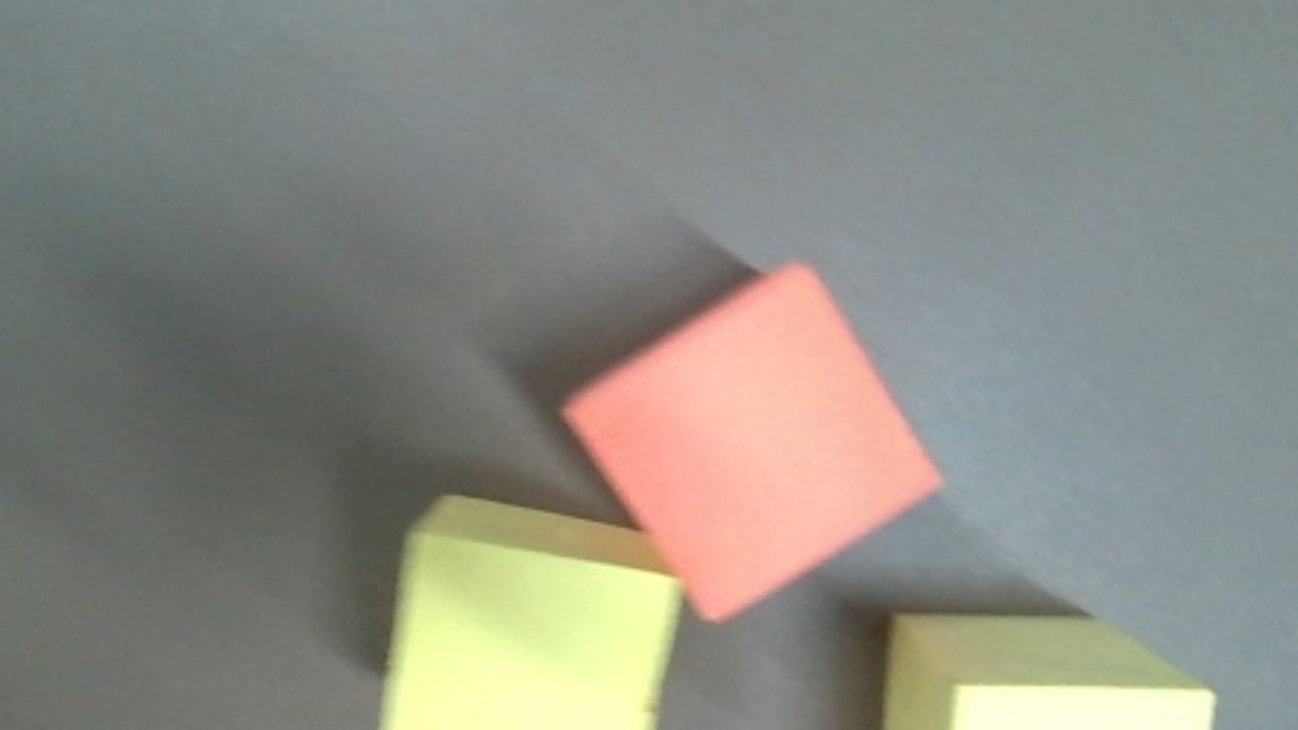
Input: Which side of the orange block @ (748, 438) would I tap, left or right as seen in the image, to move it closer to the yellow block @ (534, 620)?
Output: right
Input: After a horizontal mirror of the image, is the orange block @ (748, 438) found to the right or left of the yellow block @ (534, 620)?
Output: left
